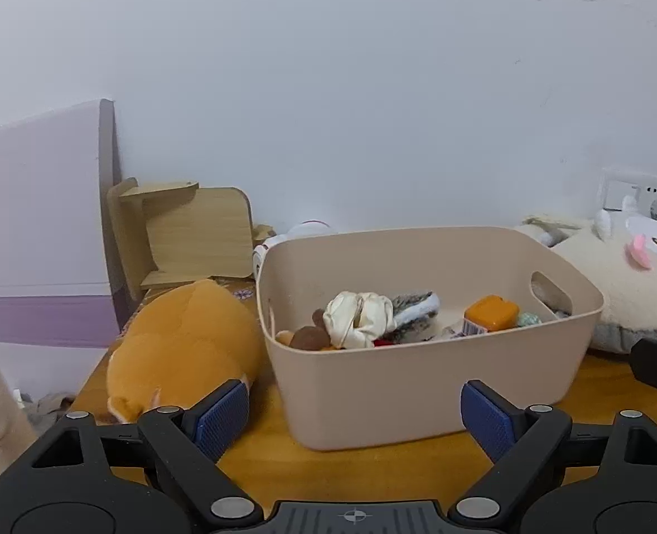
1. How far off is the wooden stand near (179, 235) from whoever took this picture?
The camera is 0.59m from the wooden stand near (179, 235).
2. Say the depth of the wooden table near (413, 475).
Maybe 0.30m.
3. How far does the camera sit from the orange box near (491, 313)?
Its depth is about 0.36m.
